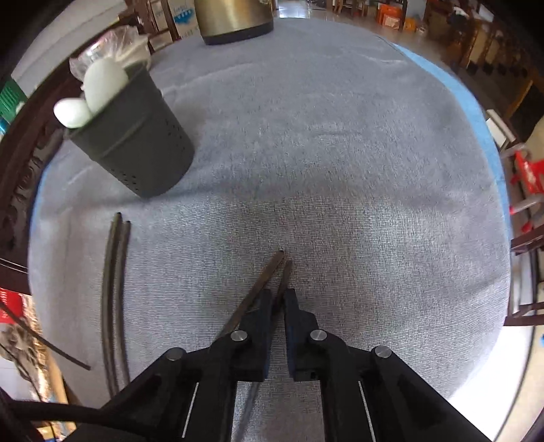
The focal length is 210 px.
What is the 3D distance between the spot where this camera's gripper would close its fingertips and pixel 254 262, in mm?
27

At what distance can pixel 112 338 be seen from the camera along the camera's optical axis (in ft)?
0.414

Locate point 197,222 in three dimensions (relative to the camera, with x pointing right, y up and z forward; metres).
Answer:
(-0.057, 0.013, 0.146)

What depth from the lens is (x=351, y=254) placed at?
0.126 m

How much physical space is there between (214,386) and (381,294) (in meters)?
0.109

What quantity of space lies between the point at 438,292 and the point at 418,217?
56 millimetres

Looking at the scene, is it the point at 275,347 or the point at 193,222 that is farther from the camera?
the point at 193,222

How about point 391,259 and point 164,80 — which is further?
point 164,80

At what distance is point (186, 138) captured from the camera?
0.157 m

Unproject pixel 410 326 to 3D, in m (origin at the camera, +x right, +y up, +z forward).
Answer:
(0.088, -0.056, 0.106)

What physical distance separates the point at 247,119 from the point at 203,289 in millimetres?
152

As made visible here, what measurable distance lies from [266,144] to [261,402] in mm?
191

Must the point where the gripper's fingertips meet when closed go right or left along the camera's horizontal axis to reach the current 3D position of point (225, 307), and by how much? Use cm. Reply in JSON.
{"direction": "left", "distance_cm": 3.3}

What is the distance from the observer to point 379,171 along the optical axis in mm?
140

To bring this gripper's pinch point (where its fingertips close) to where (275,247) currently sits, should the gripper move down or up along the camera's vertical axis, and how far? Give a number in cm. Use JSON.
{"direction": "up", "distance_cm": 3.2}

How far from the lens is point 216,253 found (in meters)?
0.137

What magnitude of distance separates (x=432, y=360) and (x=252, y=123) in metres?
0.241

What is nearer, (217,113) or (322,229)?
(322,229)

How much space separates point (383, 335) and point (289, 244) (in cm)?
8.5

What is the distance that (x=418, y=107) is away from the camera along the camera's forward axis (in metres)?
0.157

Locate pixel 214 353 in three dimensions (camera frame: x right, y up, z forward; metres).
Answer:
(-0.021, -0.040, 0.064)

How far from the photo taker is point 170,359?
5.7 cm

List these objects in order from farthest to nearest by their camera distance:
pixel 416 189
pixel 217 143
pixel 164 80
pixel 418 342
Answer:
pixel 164 80 > pixel 217 143 > pixel 416 189 > pixel 418 342

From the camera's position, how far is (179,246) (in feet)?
0.465

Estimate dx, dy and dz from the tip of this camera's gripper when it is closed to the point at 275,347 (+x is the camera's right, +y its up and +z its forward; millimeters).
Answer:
(-1, -29, -13)

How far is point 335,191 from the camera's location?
0.140m

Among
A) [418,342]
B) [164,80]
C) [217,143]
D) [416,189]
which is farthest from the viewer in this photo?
[164,80]
